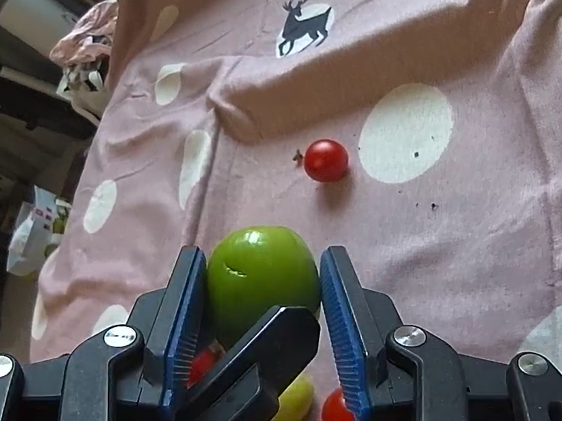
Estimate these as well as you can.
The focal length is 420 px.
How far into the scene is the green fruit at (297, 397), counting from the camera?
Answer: Roughly 7.4 inches.
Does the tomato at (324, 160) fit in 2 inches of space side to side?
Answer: Yes.
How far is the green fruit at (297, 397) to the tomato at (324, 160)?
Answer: Roughly 5.7 inches.
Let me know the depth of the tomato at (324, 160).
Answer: Roughly 10.4 inches.
